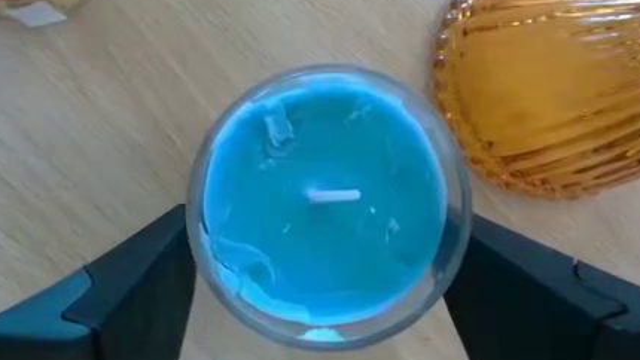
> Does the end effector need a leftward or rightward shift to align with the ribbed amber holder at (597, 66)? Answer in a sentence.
Compared with the jaws, the ribbed amber holder is off to the right.
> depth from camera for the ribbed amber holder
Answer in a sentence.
In this image, the depth of the ribbed amber holder is roughly 9.1 cm.
